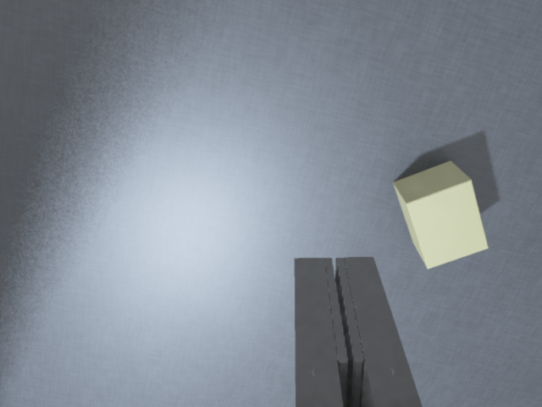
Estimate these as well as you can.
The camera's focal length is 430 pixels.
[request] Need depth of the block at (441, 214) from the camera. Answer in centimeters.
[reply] The depth is 25.1 cm.
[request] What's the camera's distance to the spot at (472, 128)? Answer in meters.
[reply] It's 0.264 m away.
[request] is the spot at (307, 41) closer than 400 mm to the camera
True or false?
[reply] true
